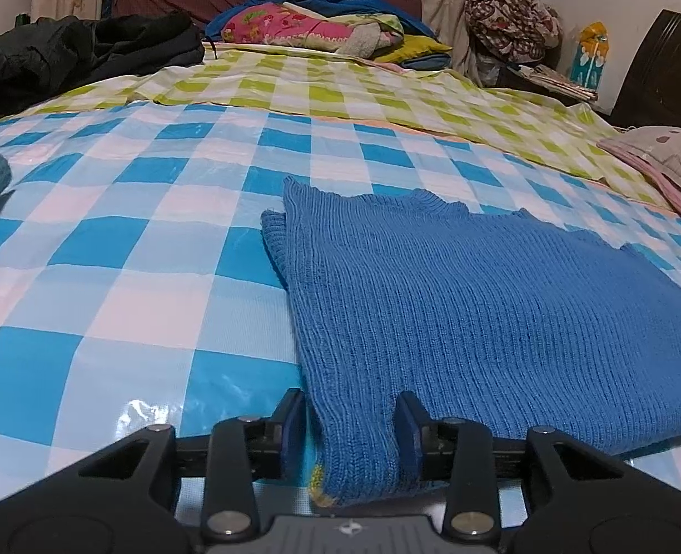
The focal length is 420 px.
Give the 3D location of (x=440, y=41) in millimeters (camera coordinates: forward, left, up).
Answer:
(1840, -502, 1217)

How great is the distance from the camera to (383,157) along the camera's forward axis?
441 mm

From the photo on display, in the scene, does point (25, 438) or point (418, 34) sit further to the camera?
point (418, 34)

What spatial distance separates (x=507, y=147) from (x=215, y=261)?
0.547m

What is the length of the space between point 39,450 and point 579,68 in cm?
218.6

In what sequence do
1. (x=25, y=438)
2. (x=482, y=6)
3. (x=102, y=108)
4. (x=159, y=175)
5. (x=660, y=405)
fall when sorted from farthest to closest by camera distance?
(x=482, y=6), (x=102, y=108), (x=159, y=175), (x=660, y=405), (x=25, y=438)

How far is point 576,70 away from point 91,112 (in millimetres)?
2004

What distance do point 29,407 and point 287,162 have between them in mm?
305

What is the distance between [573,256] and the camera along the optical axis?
0.274 meters

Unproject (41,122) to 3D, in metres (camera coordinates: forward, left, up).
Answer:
(0.431, 0.409, 0.220)

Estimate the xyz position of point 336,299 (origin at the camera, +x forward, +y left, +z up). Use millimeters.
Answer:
(196, 2, -11)

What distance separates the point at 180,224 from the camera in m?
0.258

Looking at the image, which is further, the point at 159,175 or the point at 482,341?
the point at 159,175

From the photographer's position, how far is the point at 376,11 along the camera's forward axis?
161.7cm

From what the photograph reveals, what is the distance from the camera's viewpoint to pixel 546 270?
25.0cm

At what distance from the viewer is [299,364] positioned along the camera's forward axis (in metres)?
0.186

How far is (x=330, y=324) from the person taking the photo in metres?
0.184

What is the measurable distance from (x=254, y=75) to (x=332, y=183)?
0.418 metres

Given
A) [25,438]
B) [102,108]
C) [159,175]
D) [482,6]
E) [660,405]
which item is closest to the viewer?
[25,438]

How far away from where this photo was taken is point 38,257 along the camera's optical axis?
8.29 inches

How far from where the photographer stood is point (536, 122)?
83.0 centimetres

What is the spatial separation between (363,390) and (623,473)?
10.9cm

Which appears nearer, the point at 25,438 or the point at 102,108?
the point at 25,438
